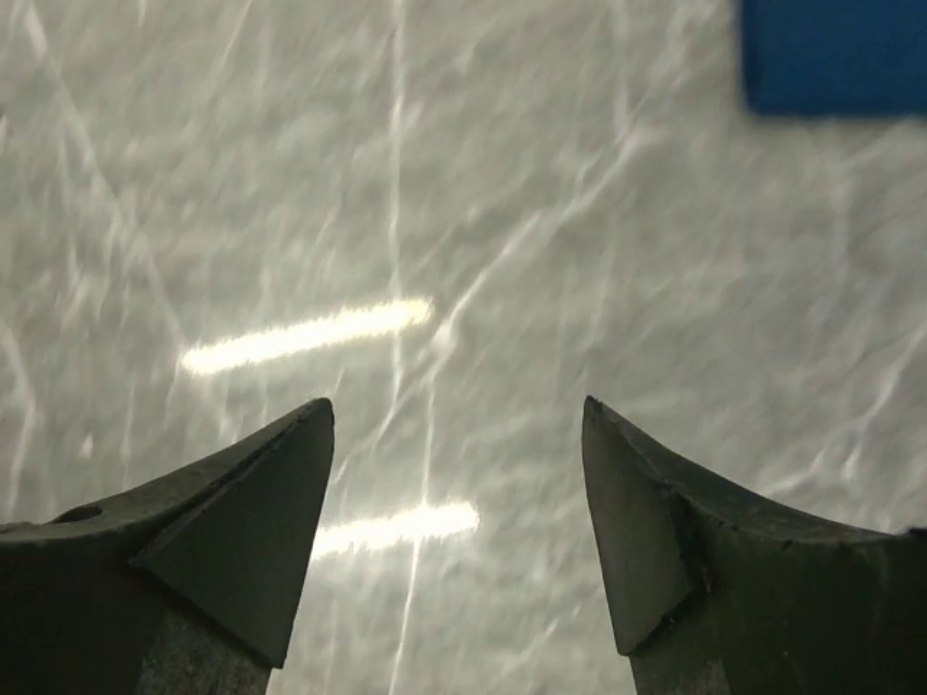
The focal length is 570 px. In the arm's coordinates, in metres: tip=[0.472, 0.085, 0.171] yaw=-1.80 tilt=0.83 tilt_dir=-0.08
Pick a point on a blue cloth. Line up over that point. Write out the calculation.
Blue cloth: at (819, 57)
Spot straight below the gripper: (512, 362)
Offset right in the picture ~ 0.146 m
Offset up in the picture ~ 0.149 m
Picture right, in the arm's axes = (cos(yaw), sin(yaw)) = (cos(-1.80), sin(-1.80)) = (-0.227, -0.974)
Picture up, in the arm's axes = (-sin(yaw), cos(yaw)) = (0.974, -0.227)
Move = offset right * picture right + offset up * picture up = 0.146 * (-0.227, -0.974) + 0.149 * (0.974, -0.227) = (0.112, -0.176) m
New position = tip + move = (0.472, 0.085) + (0.112, -0.176) = (0.584, -0.091) m
Length of the move = sqrt(0.112**2 + (-0.176)**2) = 0.209 m
Lined up to begin with (within 0.02 m)? 0.209 >= 0.02, so no
